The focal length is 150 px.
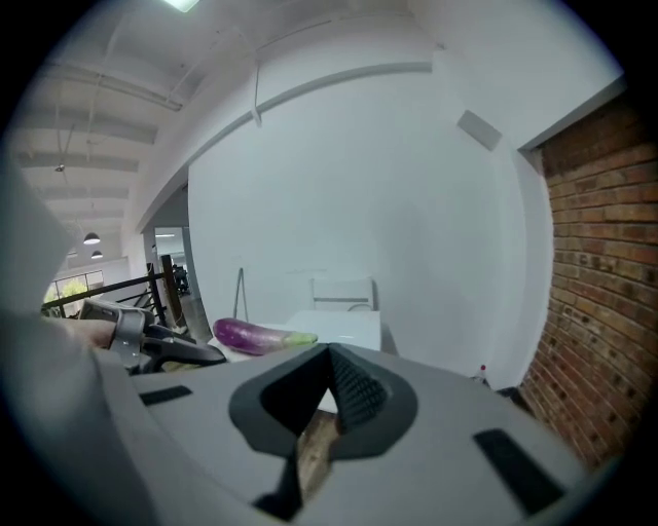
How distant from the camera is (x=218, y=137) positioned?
3.090 ft

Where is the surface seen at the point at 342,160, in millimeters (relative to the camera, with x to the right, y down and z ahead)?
(67, -554, 732)

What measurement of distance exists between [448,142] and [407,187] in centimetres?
35.9

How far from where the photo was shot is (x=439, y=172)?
600 millimetres

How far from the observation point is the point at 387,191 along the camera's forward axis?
0.695 meters

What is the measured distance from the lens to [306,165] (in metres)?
0.794

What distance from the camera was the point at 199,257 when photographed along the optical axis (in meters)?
1.230

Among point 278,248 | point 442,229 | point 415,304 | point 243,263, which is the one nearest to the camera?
point 442,229

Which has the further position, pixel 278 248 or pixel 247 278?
pixel 247 278

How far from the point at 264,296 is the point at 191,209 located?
122.2 cm

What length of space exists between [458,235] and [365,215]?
1.549 feet

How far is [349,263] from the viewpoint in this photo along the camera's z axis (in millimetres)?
807

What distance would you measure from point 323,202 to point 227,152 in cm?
100.1

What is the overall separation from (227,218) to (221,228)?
112 millimetres

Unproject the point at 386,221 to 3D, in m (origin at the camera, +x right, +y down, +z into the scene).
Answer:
(0.273, -0.214, 0.719)

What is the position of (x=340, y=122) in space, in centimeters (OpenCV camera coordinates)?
(6.0, -80.5, 69.5)

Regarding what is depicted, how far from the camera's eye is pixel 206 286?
1.260 meters

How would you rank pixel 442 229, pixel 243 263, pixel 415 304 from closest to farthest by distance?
pixel 442 229, pixel 415 304, pixel 243 263

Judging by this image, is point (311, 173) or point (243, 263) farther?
point (243, 263)

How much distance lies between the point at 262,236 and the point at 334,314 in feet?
2.175

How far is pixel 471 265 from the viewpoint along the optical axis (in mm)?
617

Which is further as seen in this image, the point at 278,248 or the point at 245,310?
the point at 245,310

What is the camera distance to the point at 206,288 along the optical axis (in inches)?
49.81
